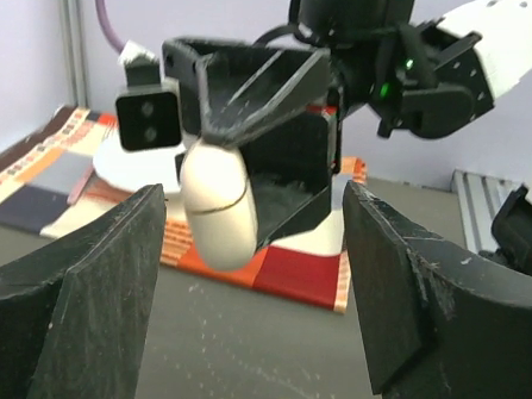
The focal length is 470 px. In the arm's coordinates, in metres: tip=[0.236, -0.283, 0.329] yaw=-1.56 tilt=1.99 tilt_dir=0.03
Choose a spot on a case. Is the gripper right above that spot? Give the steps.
Case: at (217, 206)
Spot straight below the gripper: (250, 228)
Offset right in the image: about -0.011 m
Offset up in the image: about 0.001 m
Image right, in the arm's axes = (cos(yaw), sin(yaw)) = (cos(-1.56), sin(-1.56)) = (0.011, -1.000)
Image up, in the arm's axes = (-sin(yaw), cos(yaw)) = (1.000, 0.011)
Move = offset right * image right + offset up * image up = -0.011 * (0.011, -1.000) + 0.001 * (1.000, 0.011) = (0.001, 0.011) m
Target = tip + move = (0.236, -0.283) + (0.001, 0.011) = (0.237, -0.272) m
Length of the move = sqrt(0.001^2 + 0.011^2) = 0.011 m
Lined up (within 0.02 m)? 0.011 < 0.02, so yes
